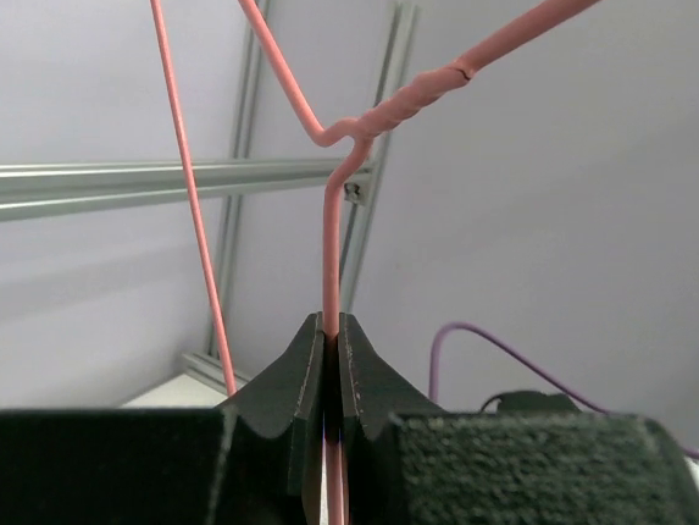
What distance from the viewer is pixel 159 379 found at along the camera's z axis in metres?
0.953

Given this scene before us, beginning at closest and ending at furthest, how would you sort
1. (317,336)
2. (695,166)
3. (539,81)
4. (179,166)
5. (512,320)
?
(317,336), (179,166), (695,166), (539,81), (512,320)

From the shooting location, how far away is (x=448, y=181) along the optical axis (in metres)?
0.757

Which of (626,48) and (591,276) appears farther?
(591,276)

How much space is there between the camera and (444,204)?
767 millimetres

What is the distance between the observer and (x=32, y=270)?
65.0 cm

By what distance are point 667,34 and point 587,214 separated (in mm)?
235

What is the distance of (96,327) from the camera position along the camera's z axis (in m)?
0.778

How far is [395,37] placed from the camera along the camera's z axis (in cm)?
64.4

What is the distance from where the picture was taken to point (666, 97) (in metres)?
0.612

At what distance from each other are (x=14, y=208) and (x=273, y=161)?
0.888 feet

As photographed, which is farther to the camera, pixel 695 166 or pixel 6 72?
pixel 695 166

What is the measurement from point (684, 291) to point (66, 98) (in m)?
0.847

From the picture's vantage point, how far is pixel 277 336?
99.0 centimetres

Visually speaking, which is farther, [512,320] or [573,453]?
[512,320]

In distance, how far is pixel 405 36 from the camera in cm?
65.4

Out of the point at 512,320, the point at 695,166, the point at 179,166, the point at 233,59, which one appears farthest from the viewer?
the point at 233,59

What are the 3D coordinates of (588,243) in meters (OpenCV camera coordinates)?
(0.339, -0.027, 0.685)

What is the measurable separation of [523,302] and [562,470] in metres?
0.756

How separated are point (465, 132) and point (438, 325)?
1.031 feet

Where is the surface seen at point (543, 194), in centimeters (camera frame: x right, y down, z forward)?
(28.1, -9.8, 69.9)

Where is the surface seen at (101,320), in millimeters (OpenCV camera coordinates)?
(-414, 97, 784)

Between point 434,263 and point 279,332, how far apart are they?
1.216 ft
